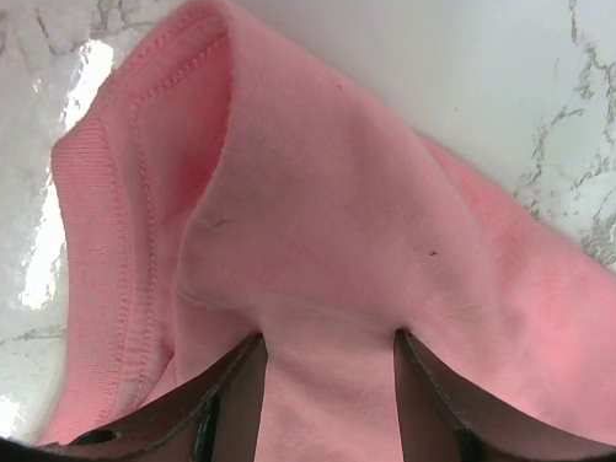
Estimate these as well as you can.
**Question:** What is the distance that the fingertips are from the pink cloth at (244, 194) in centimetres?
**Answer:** roughly 5.4 centimetres

